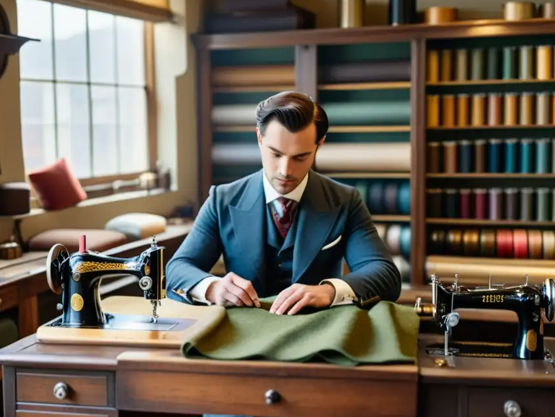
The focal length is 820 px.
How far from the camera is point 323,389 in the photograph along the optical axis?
2.14 meters

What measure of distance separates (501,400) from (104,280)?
9.41 ft

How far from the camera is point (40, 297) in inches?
154

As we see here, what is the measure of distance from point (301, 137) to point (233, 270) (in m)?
0.59

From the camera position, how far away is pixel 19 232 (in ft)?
13.8

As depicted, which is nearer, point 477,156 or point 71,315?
point 71,315

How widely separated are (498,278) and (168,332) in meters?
3.30

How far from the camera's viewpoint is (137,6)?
17.6ft

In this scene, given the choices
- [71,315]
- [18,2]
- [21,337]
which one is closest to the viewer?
[71,315]

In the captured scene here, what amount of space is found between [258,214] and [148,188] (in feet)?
8.93

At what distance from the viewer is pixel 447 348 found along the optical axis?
2296 millimetres

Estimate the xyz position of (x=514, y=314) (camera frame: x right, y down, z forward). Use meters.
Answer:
(1.45, 0.65, 4.98)

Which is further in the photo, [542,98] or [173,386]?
[542,98]

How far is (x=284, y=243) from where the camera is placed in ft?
9.52

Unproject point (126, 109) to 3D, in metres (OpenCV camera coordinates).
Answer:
(-1.04, -0.68, 5.65)

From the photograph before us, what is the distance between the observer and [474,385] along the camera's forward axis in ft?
6.92

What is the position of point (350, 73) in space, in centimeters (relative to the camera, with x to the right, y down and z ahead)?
(49, -91, 555)

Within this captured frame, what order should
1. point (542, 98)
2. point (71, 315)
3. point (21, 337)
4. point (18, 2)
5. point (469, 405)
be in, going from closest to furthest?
point (469, 405)
point (71, 315)
point (21, 337)
point (18, 2)
point (542, 98)

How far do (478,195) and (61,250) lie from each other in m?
3.50

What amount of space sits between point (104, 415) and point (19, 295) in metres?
1.45

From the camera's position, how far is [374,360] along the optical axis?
2.13m

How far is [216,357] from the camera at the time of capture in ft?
7.15
